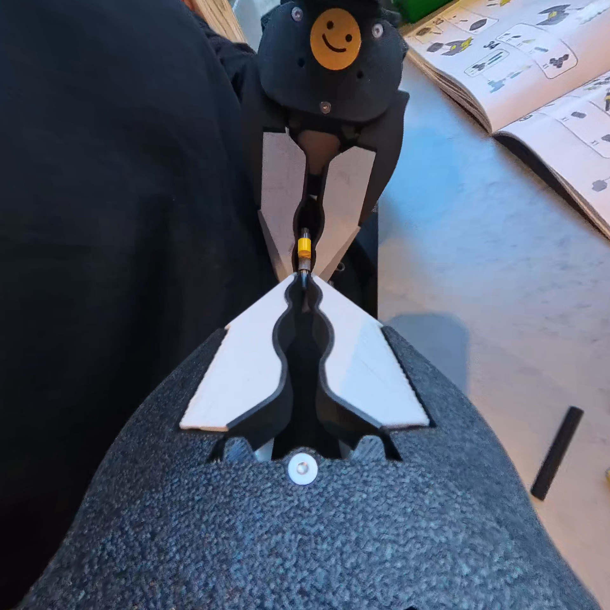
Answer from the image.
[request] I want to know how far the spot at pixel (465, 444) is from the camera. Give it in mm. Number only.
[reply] 60
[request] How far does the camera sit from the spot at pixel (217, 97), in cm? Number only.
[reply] 17.7
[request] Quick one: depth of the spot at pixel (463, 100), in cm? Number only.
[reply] 21.3
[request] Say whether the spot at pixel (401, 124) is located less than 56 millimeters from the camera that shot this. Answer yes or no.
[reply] no
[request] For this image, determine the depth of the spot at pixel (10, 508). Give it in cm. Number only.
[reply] 9.7
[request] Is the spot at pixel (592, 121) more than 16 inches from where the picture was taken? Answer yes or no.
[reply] no
